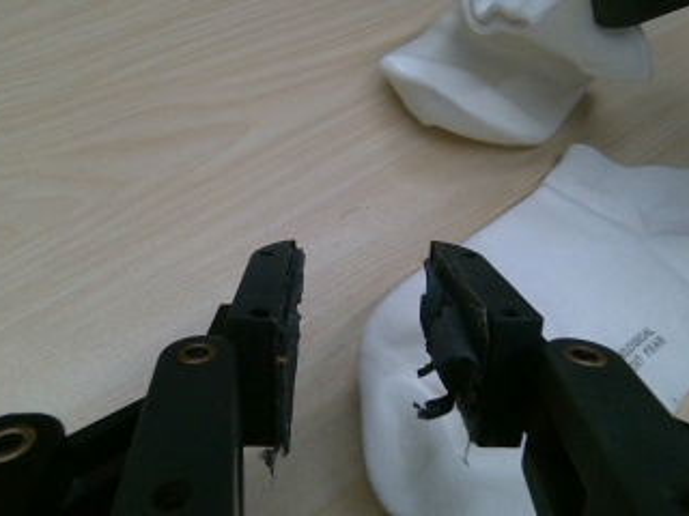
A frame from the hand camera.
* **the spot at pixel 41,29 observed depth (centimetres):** 21.1
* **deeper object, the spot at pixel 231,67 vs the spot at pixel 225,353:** spot at pixel 231,67
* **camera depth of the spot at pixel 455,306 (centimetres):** 9.0
